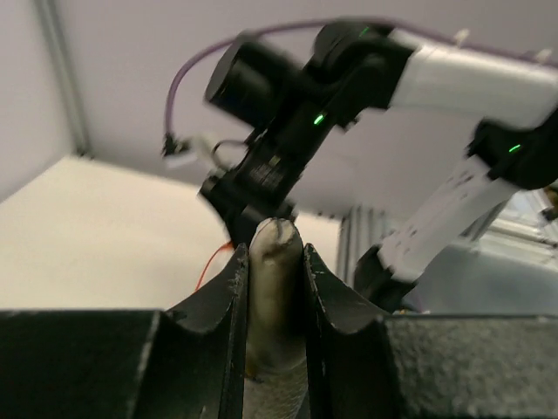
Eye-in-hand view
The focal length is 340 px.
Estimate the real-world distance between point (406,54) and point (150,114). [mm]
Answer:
666 millimeters.
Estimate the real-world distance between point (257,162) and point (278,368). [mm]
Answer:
234 millimeters.
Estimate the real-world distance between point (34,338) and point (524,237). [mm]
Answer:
1072 millimeters.
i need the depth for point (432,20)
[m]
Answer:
0.598 meters.
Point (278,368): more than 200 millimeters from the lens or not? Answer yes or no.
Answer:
No.
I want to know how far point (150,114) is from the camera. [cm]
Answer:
81.2 centimeters.
